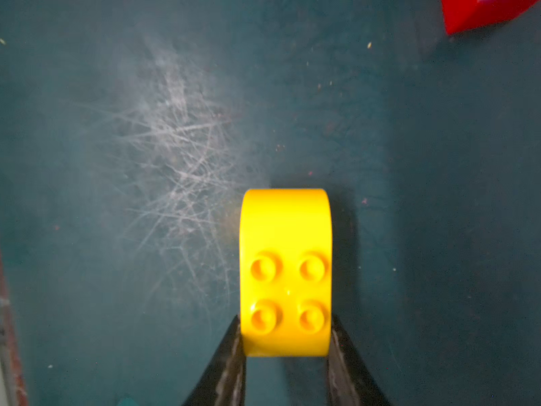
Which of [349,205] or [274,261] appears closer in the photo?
[274,261]

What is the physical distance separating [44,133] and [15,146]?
0.017m

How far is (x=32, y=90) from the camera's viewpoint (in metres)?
0.120

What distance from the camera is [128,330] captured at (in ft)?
0.403

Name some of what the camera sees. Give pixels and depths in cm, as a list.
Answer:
- yellow brick (285, 246): 8.1 cm

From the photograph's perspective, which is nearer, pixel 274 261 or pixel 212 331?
pixel 274 261

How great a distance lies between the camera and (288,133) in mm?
112

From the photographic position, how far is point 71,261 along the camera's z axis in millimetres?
123

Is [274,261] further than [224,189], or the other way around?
[224,189]

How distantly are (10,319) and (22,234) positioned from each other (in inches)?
1.72

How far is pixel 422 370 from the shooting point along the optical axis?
11.3cm

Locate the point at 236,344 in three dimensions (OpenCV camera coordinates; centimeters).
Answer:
(-1.1, 4.5, 7.8)

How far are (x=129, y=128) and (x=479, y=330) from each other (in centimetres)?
19.9

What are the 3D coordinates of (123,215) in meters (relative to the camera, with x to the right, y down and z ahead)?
(-0.076, 0.006, 0.120)

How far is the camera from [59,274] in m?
0.124

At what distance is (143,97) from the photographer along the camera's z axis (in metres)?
0.116

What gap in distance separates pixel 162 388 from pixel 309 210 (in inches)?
4.74

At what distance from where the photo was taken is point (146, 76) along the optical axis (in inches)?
4.54
